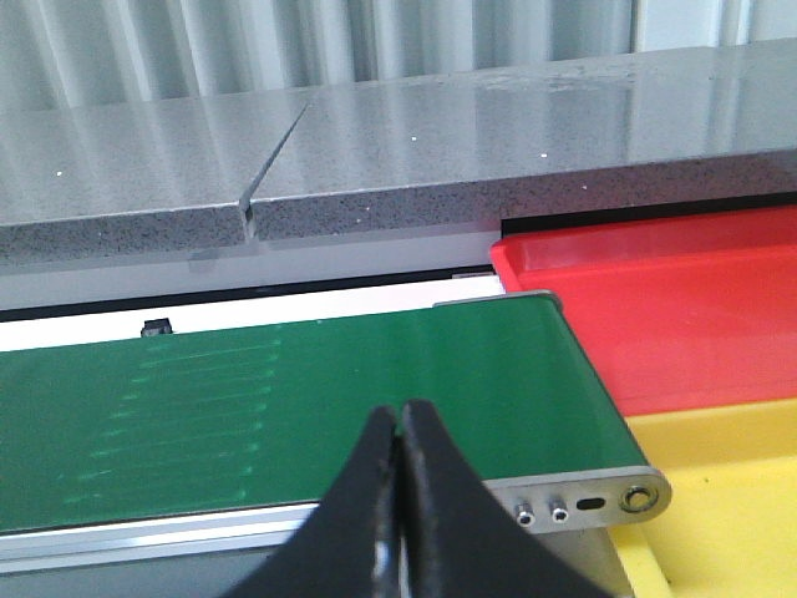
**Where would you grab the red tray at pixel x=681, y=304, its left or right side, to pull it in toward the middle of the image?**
left

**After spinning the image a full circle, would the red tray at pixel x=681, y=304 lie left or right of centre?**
right

